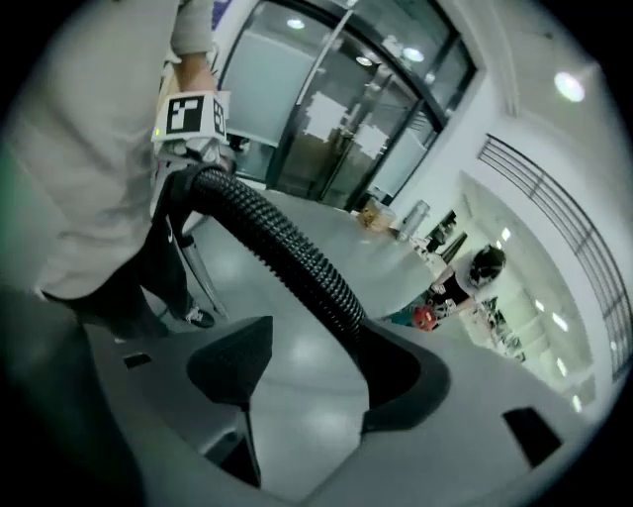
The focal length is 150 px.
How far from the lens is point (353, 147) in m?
2.079

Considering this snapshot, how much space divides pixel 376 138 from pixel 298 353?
9.735ft

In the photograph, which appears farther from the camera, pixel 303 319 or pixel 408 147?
pixel 408 147

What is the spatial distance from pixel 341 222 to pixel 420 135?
2491mm

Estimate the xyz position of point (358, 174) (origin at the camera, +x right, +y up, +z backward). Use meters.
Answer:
(0.832, 1.303, -2.497)

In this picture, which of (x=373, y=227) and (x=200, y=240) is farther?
(x=373, y=227)

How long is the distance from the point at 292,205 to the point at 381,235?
208.6cm

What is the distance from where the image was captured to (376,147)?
2.153 m

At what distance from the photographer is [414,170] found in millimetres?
2662

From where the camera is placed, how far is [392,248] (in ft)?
9.608

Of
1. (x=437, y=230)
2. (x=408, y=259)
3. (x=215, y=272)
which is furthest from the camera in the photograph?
(x=437, y=230)

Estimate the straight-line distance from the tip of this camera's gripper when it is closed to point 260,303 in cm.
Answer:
103.2

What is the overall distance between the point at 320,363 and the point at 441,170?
158.61 inches

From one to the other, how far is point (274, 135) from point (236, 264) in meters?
1.694

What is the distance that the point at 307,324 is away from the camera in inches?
41.25

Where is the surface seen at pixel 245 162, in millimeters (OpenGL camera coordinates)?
(-941, 1183, -1852)

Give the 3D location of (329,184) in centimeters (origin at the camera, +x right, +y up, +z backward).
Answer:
(29.8, 107.3, -246.9)

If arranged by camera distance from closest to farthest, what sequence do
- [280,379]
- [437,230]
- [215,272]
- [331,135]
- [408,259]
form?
[280,379], [215,272], [331,135], [408,259], [437,230]

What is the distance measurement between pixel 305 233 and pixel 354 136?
1.693 m

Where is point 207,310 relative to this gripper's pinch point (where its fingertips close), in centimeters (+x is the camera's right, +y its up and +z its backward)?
(-67.5, -36.0, -70.4)

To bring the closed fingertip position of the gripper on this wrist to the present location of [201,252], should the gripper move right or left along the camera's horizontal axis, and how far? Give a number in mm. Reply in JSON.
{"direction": "left", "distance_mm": 887}

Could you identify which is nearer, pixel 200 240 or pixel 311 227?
pixel 200 240

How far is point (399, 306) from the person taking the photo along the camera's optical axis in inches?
66.38

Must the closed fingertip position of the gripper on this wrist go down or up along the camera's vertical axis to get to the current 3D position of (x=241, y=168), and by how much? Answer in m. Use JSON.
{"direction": "up", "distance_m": 1.173}

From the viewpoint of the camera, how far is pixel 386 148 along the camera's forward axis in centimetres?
220.3

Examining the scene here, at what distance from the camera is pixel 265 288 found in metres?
1.107

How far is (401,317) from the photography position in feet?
3.939
